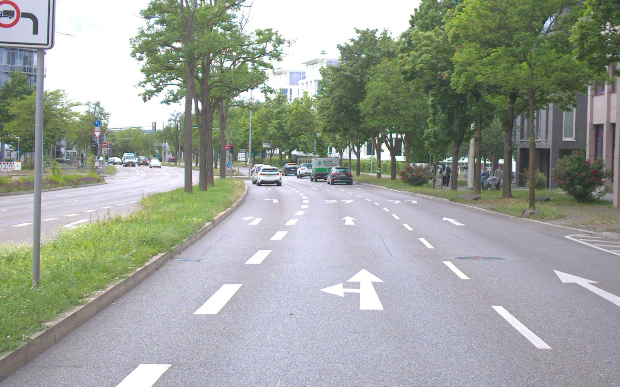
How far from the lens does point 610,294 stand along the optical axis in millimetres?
13827

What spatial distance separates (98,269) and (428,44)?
40934 mm

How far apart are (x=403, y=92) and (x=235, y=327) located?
67.2 m

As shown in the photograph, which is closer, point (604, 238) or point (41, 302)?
point (41, 302)

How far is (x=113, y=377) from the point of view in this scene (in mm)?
8239

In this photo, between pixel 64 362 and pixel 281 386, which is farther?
pixel 64 362

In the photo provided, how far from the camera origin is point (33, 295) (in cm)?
1115

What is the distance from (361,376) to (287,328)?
2.55m

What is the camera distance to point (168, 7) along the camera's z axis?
150ft

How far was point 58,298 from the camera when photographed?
1097cm

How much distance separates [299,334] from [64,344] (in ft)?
7.13

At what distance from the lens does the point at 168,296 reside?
44.5ft

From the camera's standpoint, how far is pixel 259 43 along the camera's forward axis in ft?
168

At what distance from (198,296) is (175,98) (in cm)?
5280

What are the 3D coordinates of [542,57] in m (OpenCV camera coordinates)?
(7.77, -4.34, 36.67)

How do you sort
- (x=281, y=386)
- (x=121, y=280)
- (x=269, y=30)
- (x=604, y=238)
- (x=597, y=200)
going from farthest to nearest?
1. (x=269, y=30)
2. (x=597, y=200)
3. (x=604, y=238)
4. (x=121, y=280)
5. (x=281, y=386)

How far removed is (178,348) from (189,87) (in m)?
45.5

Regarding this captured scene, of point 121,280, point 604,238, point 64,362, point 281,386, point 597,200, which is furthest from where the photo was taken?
point 597,200

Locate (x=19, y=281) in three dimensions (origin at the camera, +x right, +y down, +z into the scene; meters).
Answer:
(-3.18, 1.00, 12.20)

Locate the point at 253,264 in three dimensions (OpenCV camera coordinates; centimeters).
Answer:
(-87, 119, 1764)

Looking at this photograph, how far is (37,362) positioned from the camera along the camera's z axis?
28.6ft

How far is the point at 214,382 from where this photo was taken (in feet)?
26.3

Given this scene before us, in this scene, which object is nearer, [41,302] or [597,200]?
[41,302]
